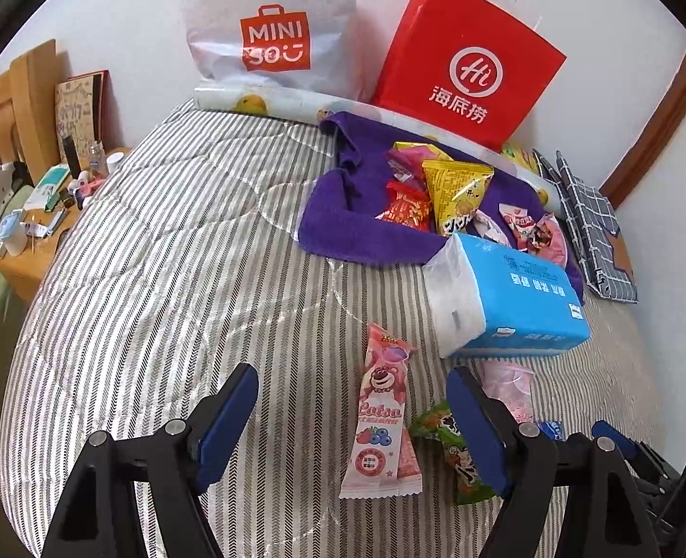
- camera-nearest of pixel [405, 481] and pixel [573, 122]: Pixel [405, 481].
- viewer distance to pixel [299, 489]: 13 centimeters.
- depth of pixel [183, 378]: 15 centimeters.
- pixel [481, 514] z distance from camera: 14 centimeters.
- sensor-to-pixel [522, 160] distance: 47 centimeters.
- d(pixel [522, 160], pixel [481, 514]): 58 centimeters.
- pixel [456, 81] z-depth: 34 centimeters.
